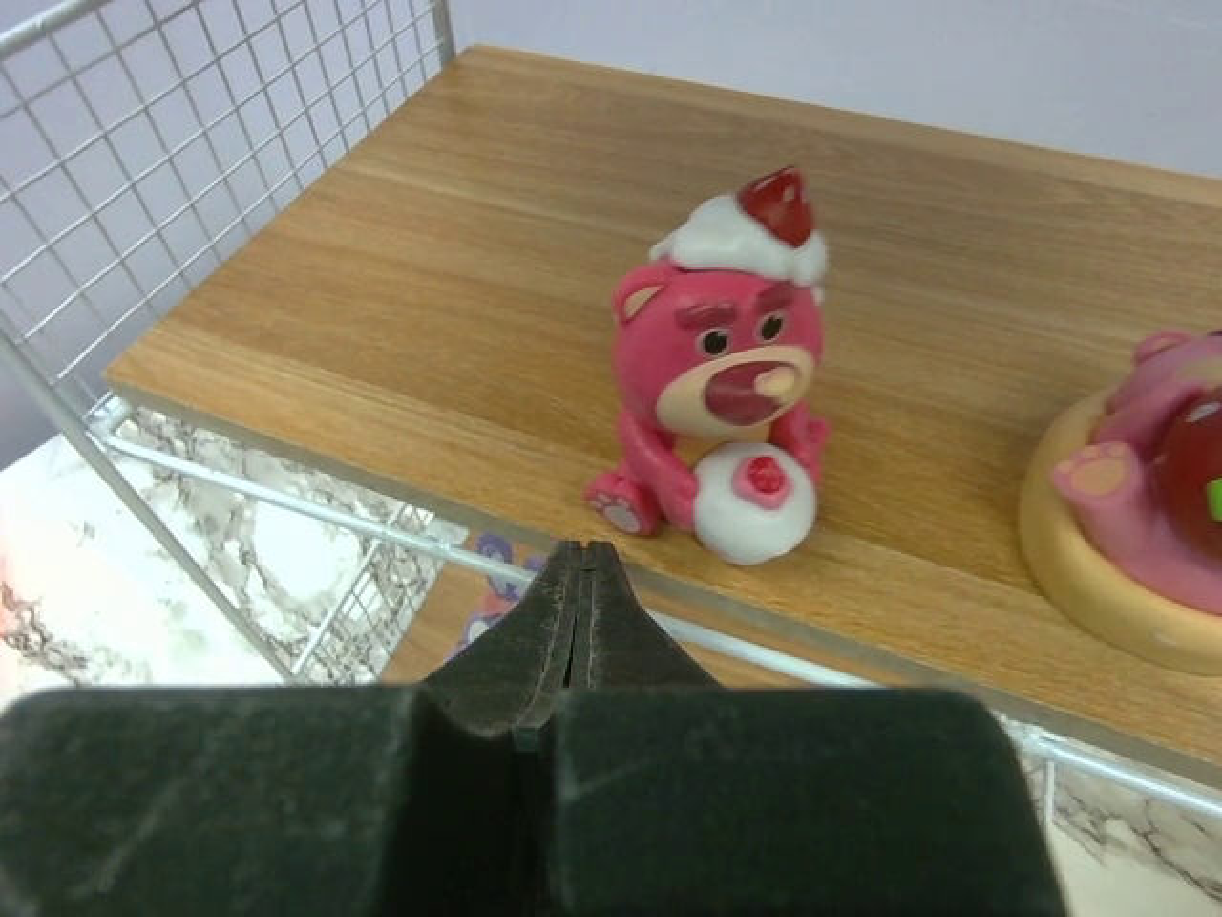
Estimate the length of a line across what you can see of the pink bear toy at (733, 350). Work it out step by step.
Real span ≈ 3.4 cm
Endpoints: (614, 352), (822, 350)
Span in pixels = √((822 - 614)² + (352 - 350)²) = 208 px
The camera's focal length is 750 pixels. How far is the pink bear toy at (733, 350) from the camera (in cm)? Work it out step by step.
Distance = focal length · real span / span in pixels = 750 · 3.4 / 208 = 12.3 cm
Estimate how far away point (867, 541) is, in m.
0.150
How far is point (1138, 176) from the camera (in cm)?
22.4
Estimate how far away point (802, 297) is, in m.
0.114
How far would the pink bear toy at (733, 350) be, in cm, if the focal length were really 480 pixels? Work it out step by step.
Distance = focal length · real span / span in pixels = 480 · 3.4 / 208 = 7.8 cm
